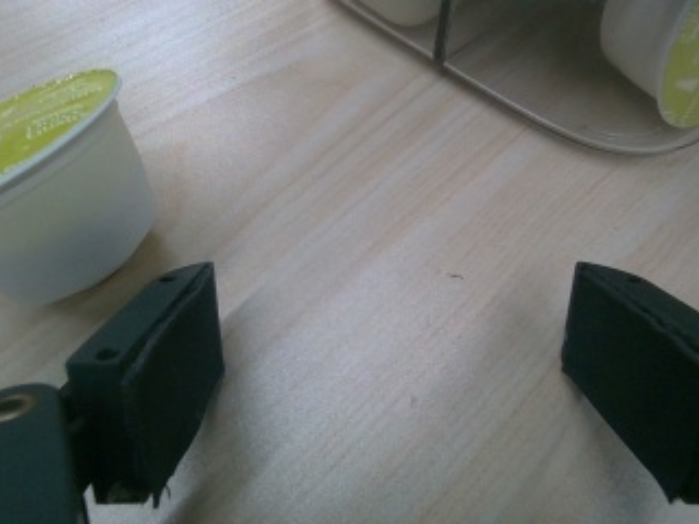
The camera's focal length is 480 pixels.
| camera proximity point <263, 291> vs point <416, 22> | point <263, 291> |
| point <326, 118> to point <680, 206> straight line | 3.9in |
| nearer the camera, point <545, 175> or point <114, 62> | point <545, 175> |
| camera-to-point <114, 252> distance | 4.0in |
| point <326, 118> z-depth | 5.6in |
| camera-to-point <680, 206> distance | 5.0in |
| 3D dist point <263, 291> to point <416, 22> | 4.1in |
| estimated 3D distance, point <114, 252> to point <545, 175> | 4.4in |
